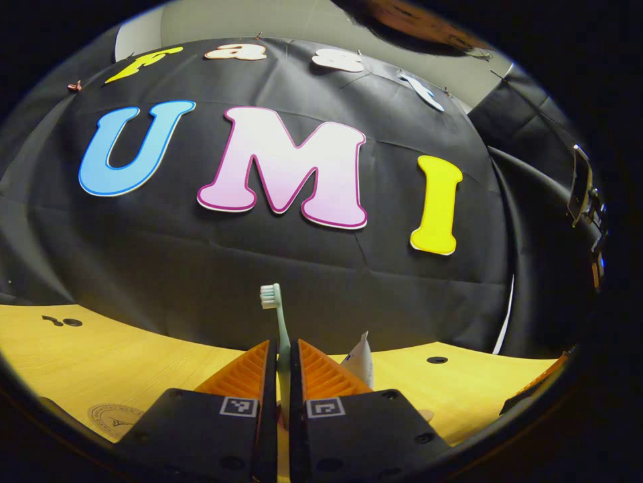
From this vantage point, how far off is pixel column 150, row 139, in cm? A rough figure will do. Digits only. 33
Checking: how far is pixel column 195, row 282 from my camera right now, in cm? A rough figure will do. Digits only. 38
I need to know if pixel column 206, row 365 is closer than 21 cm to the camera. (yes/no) No.
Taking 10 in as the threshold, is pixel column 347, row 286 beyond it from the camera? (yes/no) Yes.
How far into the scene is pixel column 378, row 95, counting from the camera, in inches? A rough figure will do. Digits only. 21
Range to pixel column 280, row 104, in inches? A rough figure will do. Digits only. 17
